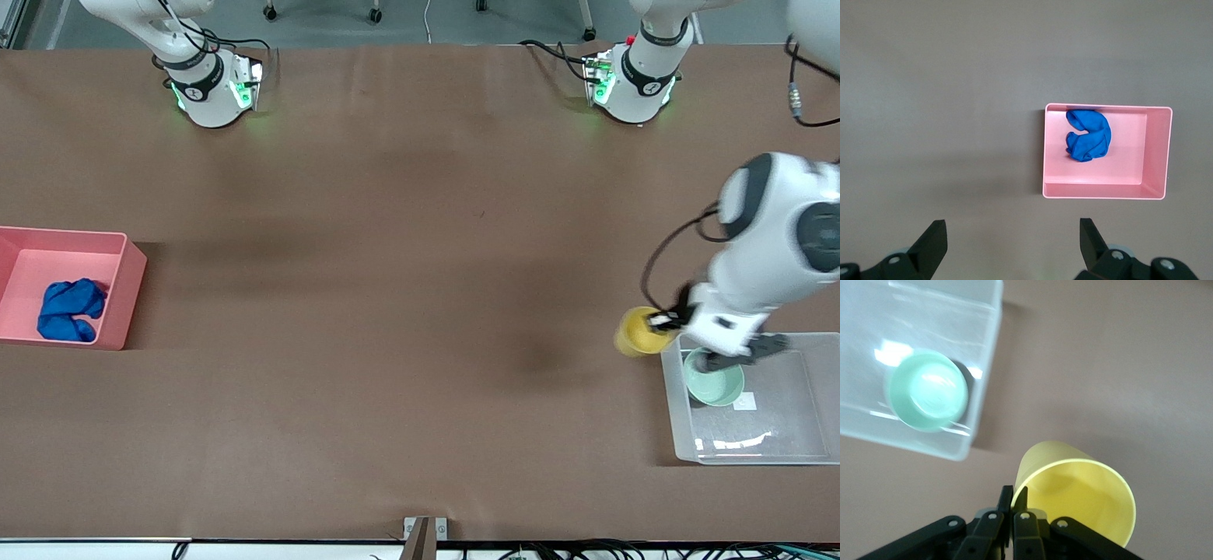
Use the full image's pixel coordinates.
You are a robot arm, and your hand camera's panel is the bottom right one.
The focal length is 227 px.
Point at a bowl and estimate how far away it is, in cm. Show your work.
Location: (927, 398)
Opposite edges: (900, 364), (957, 421)
Size in the image = √((957 − 900)² + (421 − 364)²) = 81 px
True size ≈ 12.6 cm
Depth = focal length × true size / size in the image = 227 × 12.6 / 81 = 35.3 cm
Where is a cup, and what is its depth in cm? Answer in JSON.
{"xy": [1076, 493], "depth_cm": 21.0}
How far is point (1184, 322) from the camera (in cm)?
37.1
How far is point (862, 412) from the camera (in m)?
0.379
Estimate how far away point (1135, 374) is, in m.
0.382
